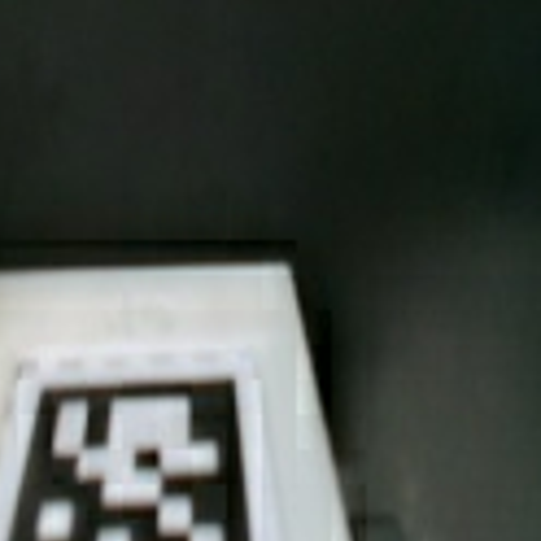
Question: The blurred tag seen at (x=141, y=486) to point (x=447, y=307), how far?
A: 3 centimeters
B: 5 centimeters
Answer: B

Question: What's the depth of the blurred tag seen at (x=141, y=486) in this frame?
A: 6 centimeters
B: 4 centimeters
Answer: A

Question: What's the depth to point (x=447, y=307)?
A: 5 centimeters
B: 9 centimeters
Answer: B

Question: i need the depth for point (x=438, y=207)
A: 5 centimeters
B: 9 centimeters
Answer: B

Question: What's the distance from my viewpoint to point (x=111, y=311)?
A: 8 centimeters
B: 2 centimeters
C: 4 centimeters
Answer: A

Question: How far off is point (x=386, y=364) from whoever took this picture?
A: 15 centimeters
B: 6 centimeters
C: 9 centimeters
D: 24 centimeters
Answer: C

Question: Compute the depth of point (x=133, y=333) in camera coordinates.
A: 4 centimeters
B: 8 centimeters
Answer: B

